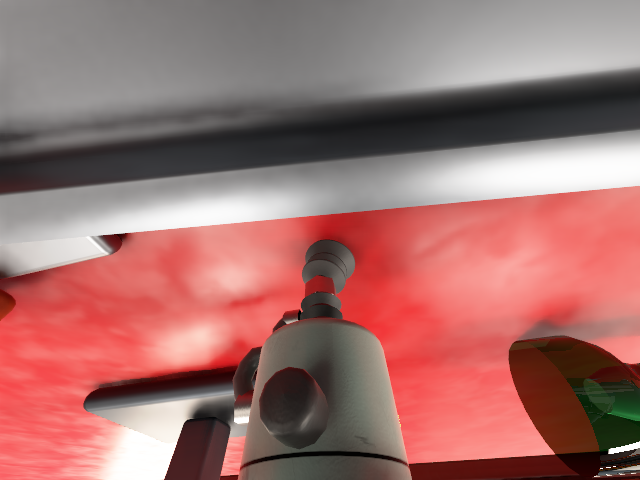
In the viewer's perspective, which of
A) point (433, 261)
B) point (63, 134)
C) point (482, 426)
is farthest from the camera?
point (482, 426)

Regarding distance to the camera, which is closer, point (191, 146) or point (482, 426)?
point (191, 146)

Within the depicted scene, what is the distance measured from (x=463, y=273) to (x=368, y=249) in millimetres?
56

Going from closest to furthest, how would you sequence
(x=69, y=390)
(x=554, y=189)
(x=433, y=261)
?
1. (x=554, y=189)
2. (x=433, y=261)
3. (x=69, y=390)

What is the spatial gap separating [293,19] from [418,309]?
0.488ft

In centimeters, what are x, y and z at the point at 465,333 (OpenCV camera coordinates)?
(10.0, 6.4, 16.8)

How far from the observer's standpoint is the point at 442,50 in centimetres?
7.0

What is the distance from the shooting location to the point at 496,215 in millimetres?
108

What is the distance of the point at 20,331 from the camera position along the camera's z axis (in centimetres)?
16.1

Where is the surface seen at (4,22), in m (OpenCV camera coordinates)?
(-0.084, -0.058, 0.065)

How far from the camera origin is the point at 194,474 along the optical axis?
184mm

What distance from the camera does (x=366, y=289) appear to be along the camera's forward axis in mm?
139

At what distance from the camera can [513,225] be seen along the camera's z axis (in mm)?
112

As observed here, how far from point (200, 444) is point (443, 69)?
283 millimetres

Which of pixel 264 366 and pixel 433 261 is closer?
pixel 264 366

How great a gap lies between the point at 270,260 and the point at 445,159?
3.58 inches

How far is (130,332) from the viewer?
16.3cm

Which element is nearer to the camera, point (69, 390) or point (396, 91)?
point (396, 91)

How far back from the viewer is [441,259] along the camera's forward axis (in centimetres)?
12.5

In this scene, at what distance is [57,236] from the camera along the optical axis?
69mm

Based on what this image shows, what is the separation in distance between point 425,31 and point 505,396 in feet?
1.03

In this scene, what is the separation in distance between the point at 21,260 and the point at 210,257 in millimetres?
79

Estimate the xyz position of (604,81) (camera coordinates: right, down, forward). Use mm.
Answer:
(86, -48, 74)
